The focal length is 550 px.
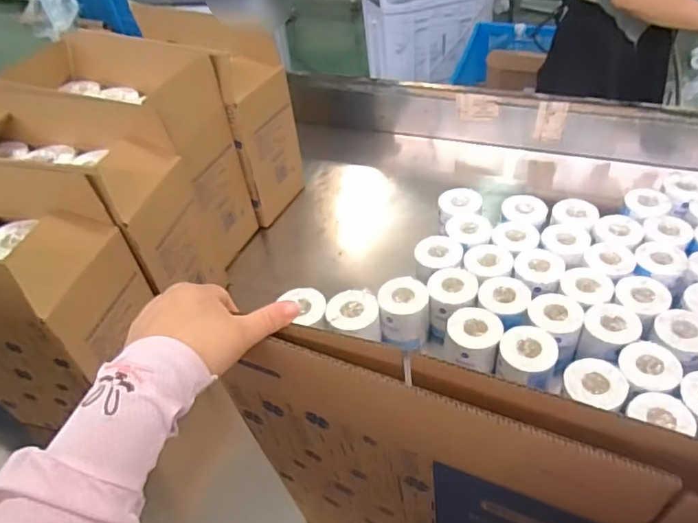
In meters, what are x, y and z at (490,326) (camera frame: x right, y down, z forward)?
(0.255, 0.117, 0.955)

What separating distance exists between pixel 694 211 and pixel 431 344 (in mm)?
671

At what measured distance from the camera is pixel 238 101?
1224mm

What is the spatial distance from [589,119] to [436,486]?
127.6cm

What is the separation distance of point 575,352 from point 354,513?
1.791ft

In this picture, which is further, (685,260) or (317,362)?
(685,260)

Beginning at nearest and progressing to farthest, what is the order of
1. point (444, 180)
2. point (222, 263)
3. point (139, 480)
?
point (139, 480) → point (222, 263) → point (444, 180)

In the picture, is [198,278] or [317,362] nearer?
[317,362]

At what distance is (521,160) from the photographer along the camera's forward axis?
162.6 cm

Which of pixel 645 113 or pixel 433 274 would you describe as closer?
pixel 433 274

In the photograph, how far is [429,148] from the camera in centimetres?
172.4

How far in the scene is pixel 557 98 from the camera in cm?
148.5

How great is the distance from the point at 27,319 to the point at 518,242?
86.6 centimetres

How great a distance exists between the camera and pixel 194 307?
409mm

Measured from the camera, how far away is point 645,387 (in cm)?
82.7

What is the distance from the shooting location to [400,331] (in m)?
1.031

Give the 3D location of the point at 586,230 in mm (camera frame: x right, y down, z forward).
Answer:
(512, -65, 1142)

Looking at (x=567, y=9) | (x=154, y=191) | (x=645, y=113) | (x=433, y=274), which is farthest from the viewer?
(x=567, y=9)

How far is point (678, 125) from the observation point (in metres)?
1.393

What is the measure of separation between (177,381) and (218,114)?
0.931 meters

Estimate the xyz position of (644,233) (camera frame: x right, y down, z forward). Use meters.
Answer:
(0.622, -0.059, 1.103)

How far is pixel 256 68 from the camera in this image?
1.237 metres

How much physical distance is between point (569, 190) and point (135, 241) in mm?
1218
